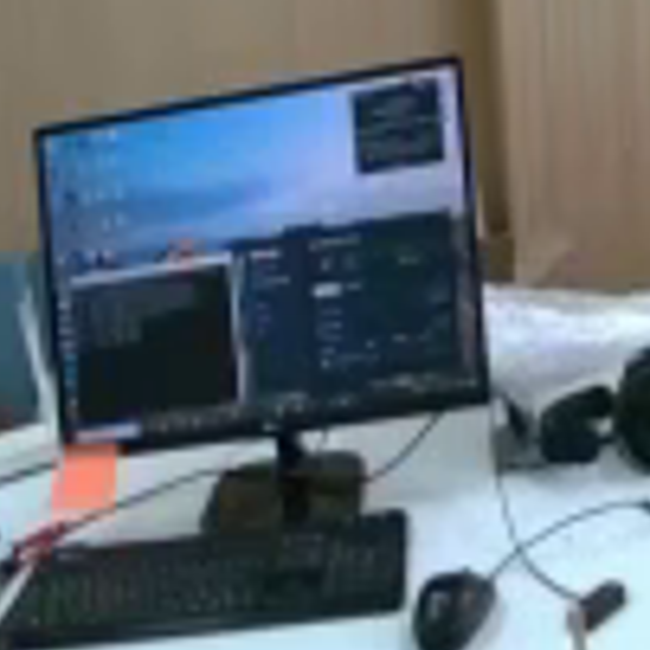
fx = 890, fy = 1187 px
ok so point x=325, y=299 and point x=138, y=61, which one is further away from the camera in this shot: point x=138, y=61
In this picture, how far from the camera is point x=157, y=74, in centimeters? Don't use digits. two hundred seventy-seven centimetres
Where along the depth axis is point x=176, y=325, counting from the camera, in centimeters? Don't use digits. one hundred eleven centimetres
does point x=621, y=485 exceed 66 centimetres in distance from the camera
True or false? true
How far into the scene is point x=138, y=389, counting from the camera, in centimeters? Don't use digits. one hundred twelve centimetres
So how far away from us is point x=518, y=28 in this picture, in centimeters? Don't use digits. two hundred forty-seven centimetres
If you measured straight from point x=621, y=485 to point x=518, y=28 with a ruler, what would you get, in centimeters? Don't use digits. one hundred sixty-six centimetres
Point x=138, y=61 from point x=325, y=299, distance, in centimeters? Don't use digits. one hundred eighty-eight centimetres
